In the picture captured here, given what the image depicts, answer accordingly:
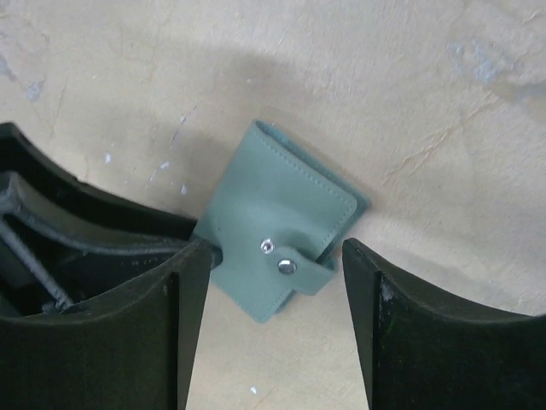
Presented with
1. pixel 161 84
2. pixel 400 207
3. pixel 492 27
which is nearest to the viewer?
pixel 492 27

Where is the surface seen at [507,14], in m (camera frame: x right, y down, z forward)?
(0.095, -0.080, 0.137)

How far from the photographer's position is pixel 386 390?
0.304 ft

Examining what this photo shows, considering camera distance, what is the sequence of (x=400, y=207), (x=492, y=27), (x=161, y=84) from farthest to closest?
(x=161, y=84)
(x=400, y=207)
(x=492, y=27)

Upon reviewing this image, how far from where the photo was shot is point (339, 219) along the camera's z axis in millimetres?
173

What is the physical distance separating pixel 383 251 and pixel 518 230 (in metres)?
0.064

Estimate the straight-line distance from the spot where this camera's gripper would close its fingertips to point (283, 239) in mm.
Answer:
36

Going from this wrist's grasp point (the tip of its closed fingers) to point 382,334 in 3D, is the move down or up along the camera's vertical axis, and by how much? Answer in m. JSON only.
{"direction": "down", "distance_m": 0.020}

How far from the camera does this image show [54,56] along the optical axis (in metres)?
0.243

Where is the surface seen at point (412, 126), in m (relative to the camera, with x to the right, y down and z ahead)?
(0.066, -0.040, 0.163)

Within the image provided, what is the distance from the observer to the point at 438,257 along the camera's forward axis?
0.176 m

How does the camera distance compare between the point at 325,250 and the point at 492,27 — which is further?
the point at 325,250

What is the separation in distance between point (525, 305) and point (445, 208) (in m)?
0.063

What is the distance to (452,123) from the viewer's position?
156 mm

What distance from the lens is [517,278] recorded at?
0.164m

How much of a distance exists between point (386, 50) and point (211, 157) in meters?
0.118

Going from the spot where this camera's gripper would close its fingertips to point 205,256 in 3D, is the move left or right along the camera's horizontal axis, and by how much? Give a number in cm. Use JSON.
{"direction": "left", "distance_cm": 2.9}

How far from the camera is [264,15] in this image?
17.6 cm

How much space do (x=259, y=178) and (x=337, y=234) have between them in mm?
52

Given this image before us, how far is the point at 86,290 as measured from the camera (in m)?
0.157

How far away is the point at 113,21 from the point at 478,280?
0.874ft

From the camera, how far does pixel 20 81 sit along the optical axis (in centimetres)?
26.6

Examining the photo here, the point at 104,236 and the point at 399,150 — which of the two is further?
the point at 399,150

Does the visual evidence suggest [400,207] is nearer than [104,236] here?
No

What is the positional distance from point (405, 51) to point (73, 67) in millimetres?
226

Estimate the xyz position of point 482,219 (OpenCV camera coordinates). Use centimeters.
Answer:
(10.0, 0.5, 16.3)

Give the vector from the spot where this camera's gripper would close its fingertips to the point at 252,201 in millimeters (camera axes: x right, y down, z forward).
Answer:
(-13, -21, 40)
